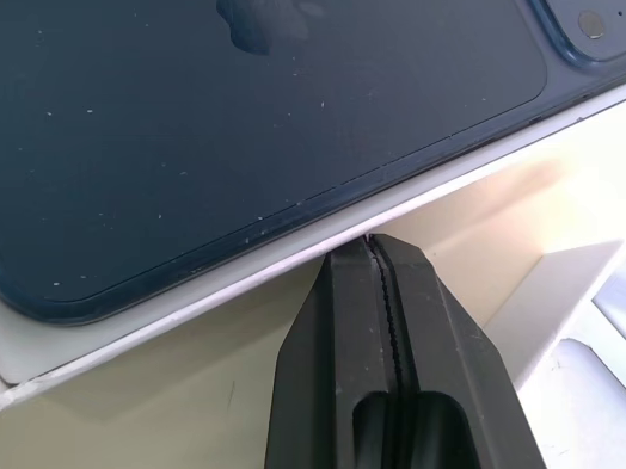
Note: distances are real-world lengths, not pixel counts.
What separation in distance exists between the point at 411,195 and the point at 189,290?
4.4cm

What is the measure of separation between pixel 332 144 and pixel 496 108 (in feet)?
0.119

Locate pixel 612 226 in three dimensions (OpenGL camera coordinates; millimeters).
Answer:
(99, 3, -153)

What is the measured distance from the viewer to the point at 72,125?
0.075 meters

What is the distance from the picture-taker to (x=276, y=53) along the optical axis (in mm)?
84

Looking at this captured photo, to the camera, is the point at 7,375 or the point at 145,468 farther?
the point at 145,468

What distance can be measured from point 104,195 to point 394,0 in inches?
2.58

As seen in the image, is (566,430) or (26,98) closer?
(26,98)

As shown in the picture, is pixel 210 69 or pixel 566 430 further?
pixel 566 430

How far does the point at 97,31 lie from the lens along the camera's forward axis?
7.8 cm

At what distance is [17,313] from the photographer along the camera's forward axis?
0.070 meters

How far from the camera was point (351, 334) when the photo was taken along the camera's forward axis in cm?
6.4

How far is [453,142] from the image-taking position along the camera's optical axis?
3.52 inches

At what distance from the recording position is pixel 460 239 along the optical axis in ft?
0.437

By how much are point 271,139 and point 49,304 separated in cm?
4.3

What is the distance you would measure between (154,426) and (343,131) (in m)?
0.073

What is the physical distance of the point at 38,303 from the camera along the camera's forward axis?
0.225ft

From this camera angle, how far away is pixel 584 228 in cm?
14.9

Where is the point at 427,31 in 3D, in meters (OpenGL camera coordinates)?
(0.023, 0.041, -0.092)

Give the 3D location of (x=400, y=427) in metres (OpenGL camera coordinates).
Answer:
(0.011, -0.025, -0.061)
